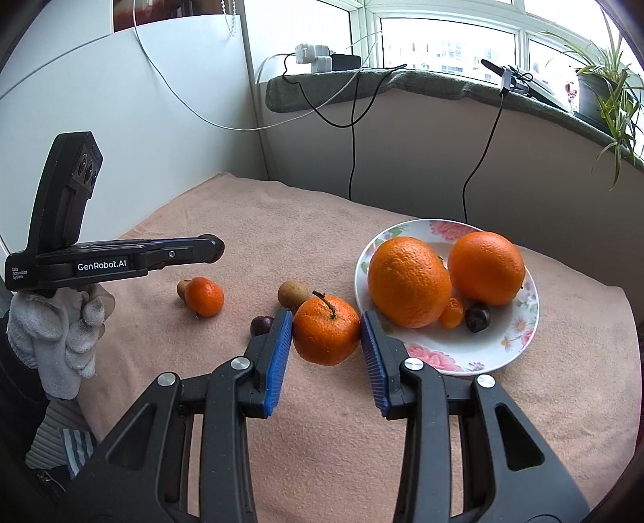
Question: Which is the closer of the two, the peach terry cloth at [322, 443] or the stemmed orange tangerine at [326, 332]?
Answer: Out of the peach terry cloth at [322, 443] and the stemmed orange tangerine at [326, 332], closest to the camera is the stemmed orange tangerine.

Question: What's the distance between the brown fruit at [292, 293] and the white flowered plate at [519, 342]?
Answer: The segment joining the brown fruit at [292, 293] and the white flowered plate at [519, 342] has a length of 19.9 cm.

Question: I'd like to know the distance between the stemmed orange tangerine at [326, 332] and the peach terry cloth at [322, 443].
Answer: From the stemmed orange tangerine at [326, 332] to the peach terry cloth at [322, 443] it is 9.3 cm.

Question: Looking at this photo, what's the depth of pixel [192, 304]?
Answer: Pixel [192, 304] appears at a camera distance of 21.1 cm.

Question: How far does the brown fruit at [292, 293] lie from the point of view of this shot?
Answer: The distance between the lens and the brown fruit at [292, 293] is 21.5 cm.

